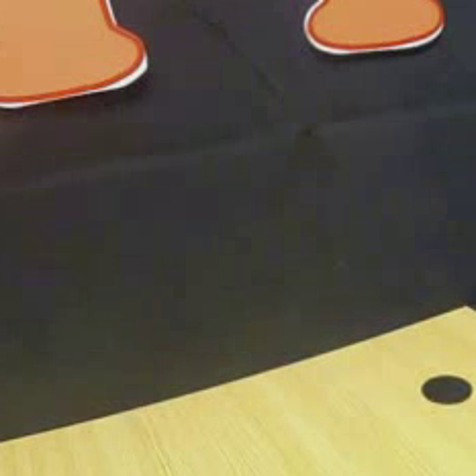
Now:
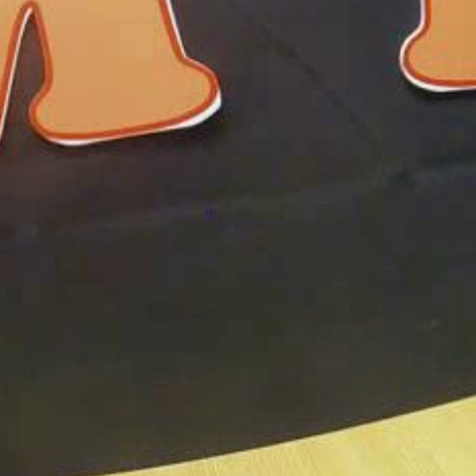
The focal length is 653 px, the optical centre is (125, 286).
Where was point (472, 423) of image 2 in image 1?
[386, 358]
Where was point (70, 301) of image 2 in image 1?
[7, 259]
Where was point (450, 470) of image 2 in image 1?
[371, 399]
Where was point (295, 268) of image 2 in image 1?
[215, 219]
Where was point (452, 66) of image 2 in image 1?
[350, 32]
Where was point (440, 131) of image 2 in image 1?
[340, 90]
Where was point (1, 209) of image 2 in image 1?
out of view
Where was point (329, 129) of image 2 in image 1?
[243, 91]
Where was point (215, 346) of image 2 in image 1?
[144, 296]
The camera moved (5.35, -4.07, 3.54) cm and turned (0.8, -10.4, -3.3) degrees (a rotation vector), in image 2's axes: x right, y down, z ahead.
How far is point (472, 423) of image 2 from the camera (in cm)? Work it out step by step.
In image 1: (386, 358)
Lens distortion: too large to triangulate
Depth ≈ 61.0 cm
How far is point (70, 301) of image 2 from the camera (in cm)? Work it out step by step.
In image 1: (7, 259)
Lens distortion: small
Corrected for the turn = (7, 259) rotated by (-0.8, 10.4, 3.3) degrees = (128, 265)
Shift in x = 128 - 70 = 58 px
Pixels from centre = 128 - 125 = 3 px
Depth = (focal length × move right - pixels from centre × move ahead) / shift = (653 × 5.35 - 3 × 3.54) / 58 = (3493.55 - 10.62) / 58 = 3482.93 / 58 = 60.1 cm
